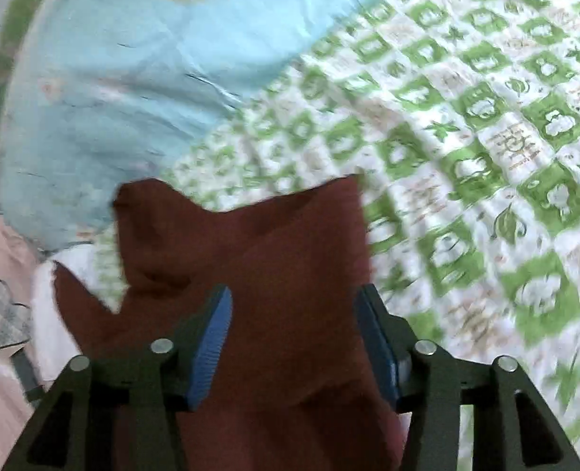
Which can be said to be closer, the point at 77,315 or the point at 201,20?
the point at 201,20

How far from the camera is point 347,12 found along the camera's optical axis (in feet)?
0.977

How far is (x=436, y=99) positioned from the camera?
0.206 metres

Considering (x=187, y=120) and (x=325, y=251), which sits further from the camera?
(x=187, y=120)

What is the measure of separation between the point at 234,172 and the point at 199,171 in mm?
81

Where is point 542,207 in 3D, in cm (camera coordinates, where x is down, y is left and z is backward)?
(-1.4, -15.2, -12.7)

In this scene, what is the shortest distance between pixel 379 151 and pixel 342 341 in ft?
0.511

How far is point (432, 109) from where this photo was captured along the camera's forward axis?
207 mm

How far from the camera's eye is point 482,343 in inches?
4.99

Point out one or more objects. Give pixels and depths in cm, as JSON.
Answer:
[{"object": "garment", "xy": [258, 263], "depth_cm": 25.4}]

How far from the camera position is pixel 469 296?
144 millimetres

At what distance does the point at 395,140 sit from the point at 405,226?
7.8 centimetres

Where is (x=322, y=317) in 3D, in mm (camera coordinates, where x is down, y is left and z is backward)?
(57, -22, -198)

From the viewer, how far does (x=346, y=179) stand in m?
0.243

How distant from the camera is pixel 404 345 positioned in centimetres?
7.9

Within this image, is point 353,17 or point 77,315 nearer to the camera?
point 353,17

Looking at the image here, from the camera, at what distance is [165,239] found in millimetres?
371

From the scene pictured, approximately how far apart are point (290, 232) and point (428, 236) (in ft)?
0.378
